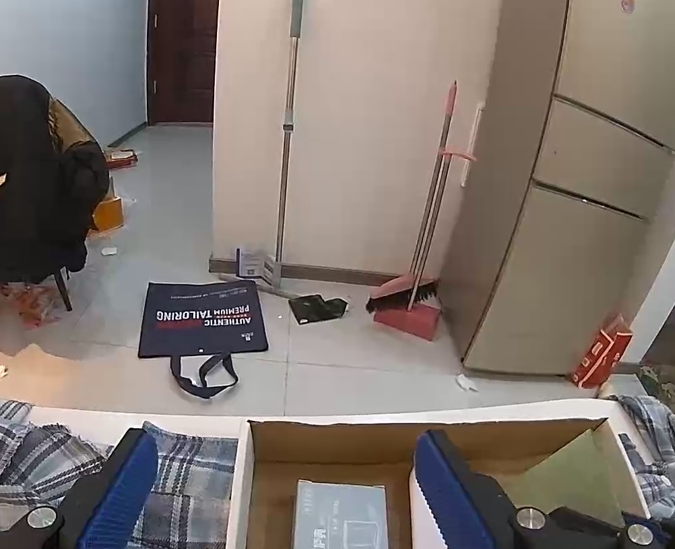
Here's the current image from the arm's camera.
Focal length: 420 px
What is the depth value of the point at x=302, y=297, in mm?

approx. 1575 millimetres

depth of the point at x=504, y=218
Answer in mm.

approx. 1185 millimetres

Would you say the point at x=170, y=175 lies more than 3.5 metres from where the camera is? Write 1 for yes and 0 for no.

0

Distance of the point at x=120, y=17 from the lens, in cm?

approx. 262.2 centimetres

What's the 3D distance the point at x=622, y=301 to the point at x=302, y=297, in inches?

approx. 52.9 inches

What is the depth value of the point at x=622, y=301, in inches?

approx. 56.5 inches

